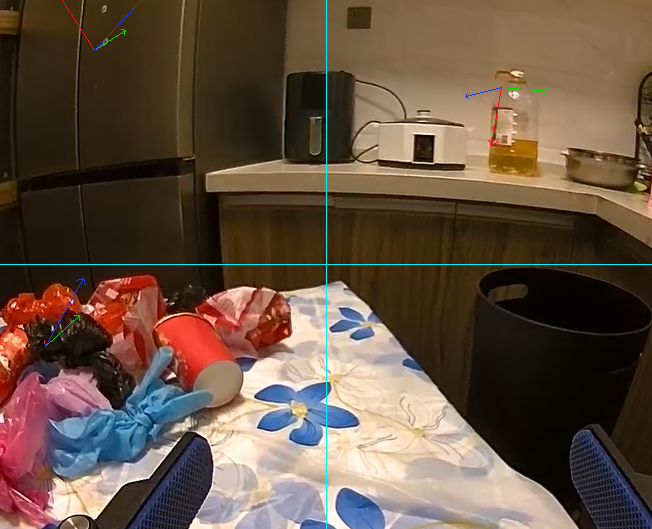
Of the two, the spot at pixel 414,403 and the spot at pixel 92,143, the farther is the spot at pixel 92,143.
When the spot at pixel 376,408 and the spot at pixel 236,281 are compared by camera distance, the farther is the spot at pixel 236,281.
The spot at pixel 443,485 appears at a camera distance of 29 cm.
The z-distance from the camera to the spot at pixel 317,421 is 37 cm.
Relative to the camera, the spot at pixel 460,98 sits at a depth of 140 cm.
